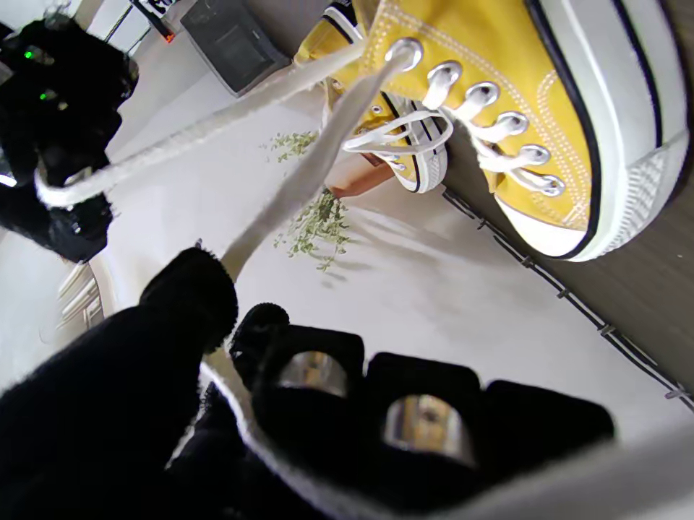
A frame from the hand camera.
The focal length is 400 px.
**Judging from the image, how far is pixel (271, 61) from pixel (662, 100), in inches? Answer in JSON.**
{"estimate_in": 29.5}

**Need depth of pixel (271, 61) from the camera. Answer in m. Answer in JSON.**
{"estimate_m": 0.767}

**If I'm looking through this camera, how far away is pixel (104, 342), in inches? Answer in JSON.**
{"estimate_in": 2.4}

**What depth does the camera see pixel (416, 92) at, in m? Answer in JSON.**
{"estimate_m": 0.156}

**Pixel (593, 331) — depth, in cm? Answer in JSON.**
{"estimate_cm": 40.7}

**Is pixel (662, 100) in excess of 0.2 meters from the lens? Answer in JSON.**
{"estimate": false}

